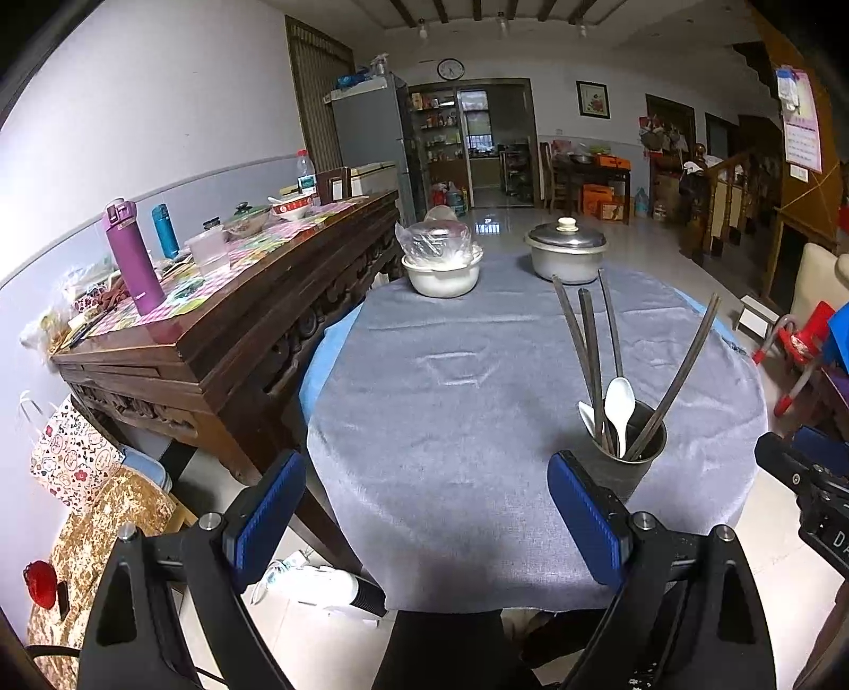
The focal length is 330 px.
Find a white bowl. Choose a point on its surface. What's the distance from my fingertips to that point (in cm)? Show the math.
Where the fingertips would meet: at (423, 448), depth ≈ 13.1 cm
White bowl: at (434, 283), depth ≈ 67.4 cm
Ahead = object depth - fingertip depth = 67.4 - 13.1 = 54.3 cm
Right of the fingertips ≈ 2.4 cm
Down from the fingertips ≈ -20.4 cm
Straight-line distance = √(ahead² + right² + down²) = √(54.3² + 2.4² + (-20.4)²) = 58.1 cm
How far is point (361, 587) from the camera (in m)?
0.58
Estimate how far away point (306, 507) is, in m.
0.55
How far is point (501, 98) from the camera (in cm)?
347.9
